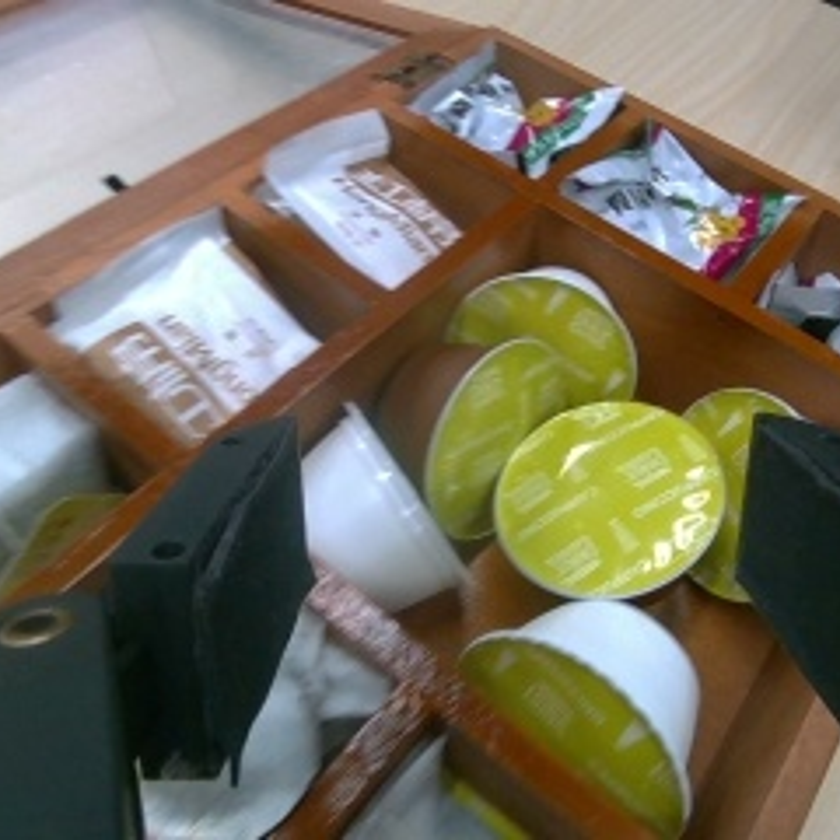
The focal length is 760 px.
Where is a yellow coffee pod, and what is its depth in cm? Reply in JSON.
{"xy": [607, 498], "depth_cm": 17.6}
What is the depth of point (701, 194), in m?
0.24
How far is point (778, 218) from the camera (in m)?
0.23
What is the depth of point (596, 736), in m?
0.14
